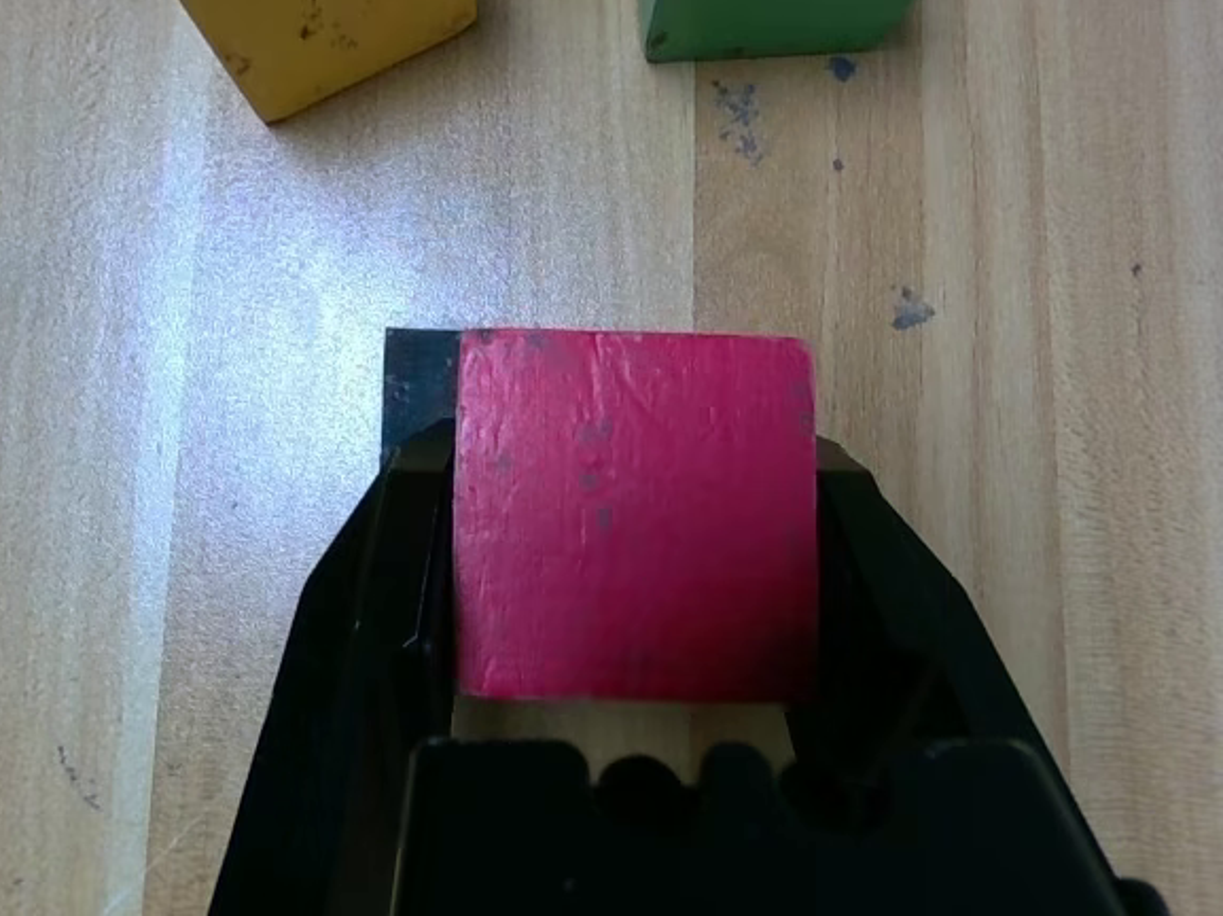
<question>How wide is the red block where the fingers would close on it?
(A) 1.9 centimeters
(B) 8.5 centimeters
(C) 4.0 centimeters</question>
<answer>(C) 4.0 centimeters</answer>
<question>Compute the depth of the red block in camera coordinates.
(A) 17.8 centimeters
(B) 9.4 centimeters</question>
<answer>(B) 9.4 centimeters</answer>
